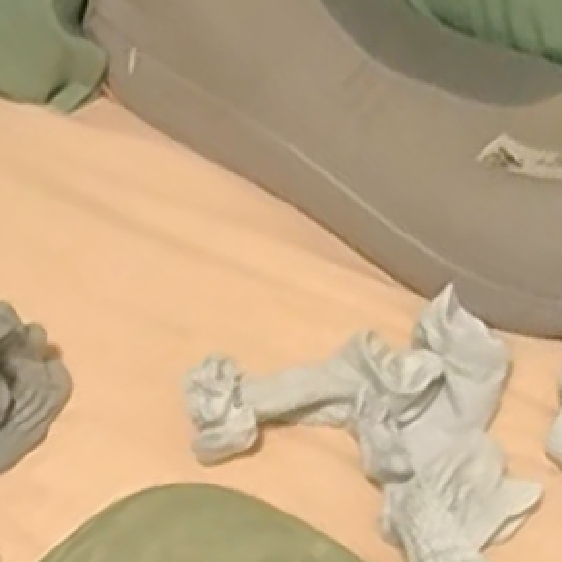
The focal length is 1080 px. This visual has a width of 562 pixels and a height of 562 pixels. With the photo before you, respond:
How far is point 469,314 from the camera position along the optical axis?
0.706 m

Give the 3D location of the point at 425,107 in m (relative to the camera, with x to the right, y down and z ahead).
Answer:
(0.097, -0.116, 0.749)

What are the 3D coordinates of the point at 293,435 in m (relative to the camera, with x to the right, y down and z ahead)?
(0.008, 0.096, 0.671)

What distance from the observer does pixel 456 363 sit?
2.158ft

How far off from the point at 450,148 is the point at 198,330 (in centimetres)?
20.9

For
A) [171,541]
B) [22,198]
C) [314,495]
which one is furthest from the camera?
[22,198]

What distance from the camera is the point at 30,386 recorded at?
2.226 feet

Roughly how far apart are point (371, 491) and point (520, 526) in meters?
0.088

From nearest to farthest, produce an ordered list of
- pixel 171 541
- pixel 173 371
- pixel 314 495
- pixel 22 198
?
pixel 171 541
pixel 314 495
pixel 173 371
pixel 22 198

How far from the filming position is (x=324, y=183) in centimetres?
78.8

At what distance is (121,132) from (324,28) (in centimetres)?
19.2

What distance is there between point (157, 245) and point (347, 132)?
160mm

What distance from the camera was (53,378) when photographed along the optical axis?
69.7cm

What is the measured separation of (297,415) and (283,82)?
253mm

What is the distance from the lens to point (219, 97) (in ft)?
2.691

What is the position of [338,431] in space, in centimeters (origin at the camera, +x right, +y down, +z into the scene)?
(3.6, 9.3, 66.8)

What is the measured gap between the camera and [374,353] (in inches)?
26.65

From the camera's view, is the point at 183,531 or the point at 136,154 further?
the point at 136,154

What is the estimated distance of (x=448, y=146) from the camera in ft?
2.414

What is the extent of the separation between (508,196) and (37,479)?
0.348 meters

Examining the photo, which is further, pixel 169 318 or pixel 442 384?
pixel 169 318

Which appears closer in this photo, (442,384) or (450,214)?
(442,384)

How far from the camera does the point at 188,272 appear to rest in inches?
30.96
